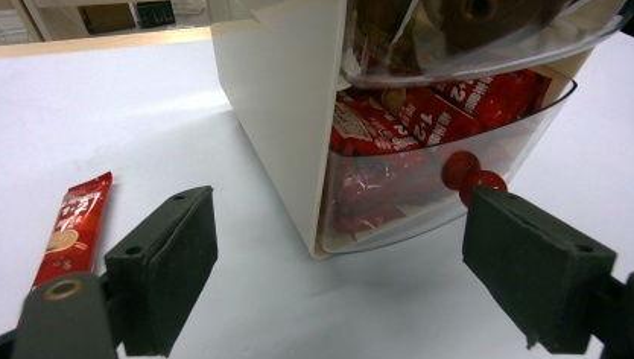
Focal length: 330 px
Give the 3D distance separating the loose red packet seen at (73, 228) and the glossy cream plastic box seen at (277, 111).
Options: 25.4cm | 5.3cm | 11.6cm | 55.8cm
11.6cm

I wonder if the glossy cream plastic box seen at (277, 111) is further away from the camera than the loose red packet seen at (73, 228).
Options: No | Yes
No

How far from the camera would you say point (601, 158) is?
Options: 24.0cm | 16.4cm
24.0cm

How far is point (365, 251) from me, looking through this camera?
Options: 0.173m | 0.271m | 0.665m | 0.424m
0.173m

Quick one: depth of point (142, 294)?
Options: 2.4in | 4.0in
2.4in

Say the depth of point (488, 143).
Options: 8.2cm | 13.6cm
13.6cm

